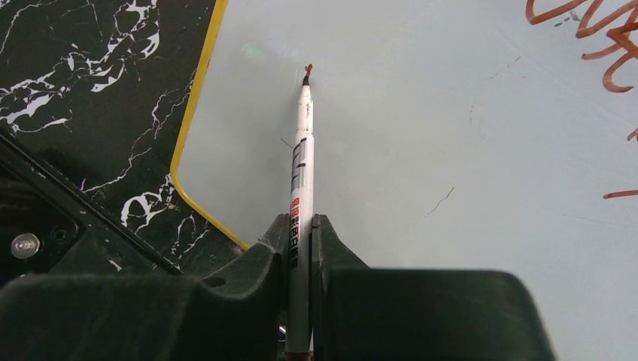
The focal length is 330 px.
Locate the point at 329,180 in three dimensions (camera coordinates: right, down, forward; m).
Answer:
(0.006, -0.002, 0.188)

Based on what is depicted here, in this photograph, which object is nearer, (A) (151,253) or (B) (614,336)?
(B) (614,336)

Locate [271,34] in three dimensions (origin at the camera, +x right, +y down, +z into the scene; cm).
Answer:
(-2.3, -7.2, 15.6)

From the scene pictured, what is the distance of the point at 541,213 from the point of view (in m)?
0.150

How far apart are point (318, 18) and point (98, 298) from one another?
0.140m

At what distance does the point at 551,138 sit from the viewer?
0.134 metres

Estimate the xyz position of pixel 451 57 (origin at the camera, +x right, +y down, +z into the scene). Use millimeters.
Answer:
(53, -51, 130)

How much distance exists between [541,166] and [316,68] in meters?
0.110

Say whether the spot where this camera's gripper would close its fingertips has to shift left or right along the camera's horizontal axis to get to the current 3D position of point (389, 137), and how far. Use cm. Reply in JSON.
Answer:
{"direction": "right", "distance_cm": 4.2}

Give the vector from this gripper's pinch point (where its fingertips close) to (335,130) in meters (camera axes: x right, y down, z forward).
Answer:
(0.016, -0.045, 0.020)

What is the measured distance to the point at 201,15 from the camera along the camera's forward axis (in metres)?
0.308

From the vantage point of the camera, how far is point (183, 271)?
272mm

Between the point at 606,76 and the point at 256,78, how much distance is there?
15.0 centimetres

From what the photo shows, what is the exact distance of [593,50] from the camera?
116 mm

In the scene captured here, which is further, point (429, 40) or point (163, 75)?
point (163, 75)

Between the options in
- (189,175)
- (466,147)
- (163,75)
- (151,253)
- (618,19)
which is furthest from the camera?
(163,75)

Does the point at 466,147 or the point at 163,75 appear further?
the point at 163,75

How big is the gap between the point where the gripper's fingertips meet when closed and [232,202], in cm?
10.5

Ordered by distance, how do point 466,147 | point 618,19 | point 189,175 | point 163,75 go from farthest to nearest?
1. point 163,75
2. point 189,175
3. point 466,147
4. point 618,19

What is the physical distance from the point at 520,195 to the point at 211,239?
23.1cm

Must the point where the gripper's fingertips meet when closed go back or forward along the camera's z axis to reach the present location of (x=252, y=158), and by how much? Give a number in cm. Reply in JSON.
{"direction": "forward", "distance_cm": 5.6}

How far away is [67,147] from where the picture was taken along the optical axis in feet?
0.900

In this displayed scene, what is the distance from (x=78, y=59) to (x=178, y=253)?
195 millimetres

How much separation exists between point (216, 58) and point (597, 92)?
0.174 meters

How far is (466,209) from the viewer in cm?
16.4

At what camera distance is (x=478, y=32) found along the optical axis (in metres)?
0.121

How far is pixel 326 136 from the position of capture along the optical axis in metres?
0.174
